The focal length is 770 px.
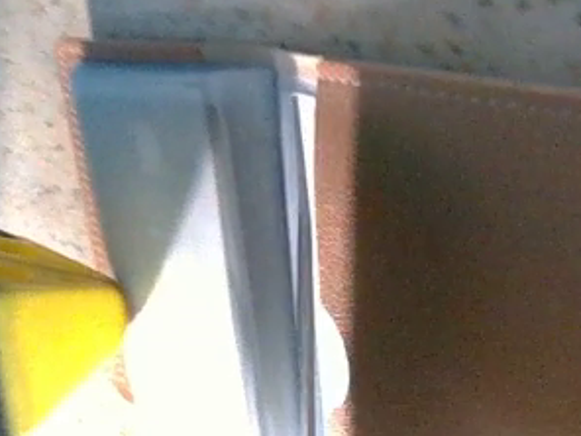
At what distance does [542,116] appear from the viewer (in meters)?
0.102

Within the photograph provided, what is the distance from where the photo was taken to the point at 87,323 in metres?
0.175

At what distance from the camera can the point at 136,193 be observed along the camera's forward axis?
0.174 m

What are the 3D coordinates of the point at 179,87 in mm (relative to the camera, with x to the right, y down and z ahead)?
(-21, -25, 152)

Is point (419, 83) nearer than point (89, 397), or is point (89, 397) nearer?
point (419, 83)

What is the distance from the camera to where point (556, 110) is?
0.101m

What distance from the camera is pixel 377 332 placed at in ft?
0.440

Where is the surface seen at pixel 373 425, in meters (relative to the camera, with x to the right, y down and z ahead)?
(0.016, 0.039, 0.140)

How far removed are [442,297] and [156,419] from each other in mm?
115

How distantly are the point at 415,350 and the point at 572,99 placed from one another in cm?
5.0

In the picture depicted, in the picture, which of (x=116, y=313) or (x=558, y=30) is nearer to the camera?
(x=558, y=30)

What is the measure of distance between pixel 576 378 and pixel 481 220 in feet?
0.087

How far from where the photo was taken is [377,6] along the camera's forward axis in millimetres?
126

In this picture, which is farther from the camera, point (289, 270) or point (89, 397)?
point (89, 397)

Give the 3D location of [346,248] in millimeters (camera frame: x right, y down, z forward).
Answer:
(10, 5, 134)

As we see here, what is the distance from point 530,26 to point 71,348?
118 millimetres

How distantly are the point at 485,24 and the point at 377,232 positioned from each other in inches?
1.45

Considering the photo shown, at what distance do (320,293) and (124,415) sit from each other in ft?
0.413

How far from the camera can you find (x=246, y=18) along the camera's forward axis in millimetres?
151

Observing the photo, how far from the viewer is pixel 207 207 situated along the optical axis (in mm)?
158

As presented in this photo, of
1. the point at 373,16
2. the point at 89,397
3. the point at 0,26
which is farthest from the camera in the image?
the point at 89,397

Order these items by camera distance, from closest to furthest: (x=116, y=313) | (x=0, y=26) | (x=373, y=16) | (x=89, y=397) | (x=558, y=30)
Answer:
(x=558, y=30) → (x=373, y=16) → (x=116, y=313) → (x=0, y=26) → (x=89, y=397)

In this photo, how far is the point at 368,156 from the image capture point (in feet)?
0.413
